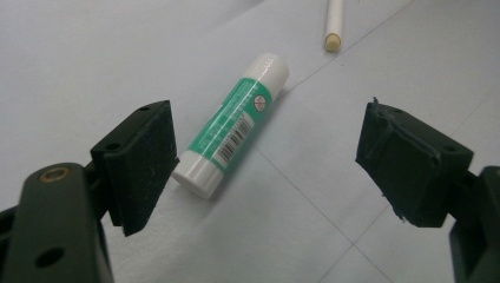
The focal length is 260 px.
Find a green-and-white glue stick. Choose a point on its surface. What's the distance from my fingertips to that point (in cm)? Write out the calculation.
Where the fingertips would meet: pixel (261, 130), depth ~ 10.8 cm
Green-and-white glue stick: pixel (232, 133), depth ~ 13.8 cm
Ahead = object depth - fingertip depth = 13.8 - 10.8 = 3.0 cm
Right of the fingertips ~ -1.4 cm
Down from the fingertips ~ 0.0 cm
Straight-line distance = sqrt(ahead**2 + right**2 + down**2) = sqrt(3.0**2 + (-1.4)**2 + 0.0**2) = 3.3 cm
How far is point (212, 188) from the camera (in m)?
0.13
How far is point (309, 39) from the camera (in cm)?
20.6
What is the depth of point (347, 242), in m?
0.13
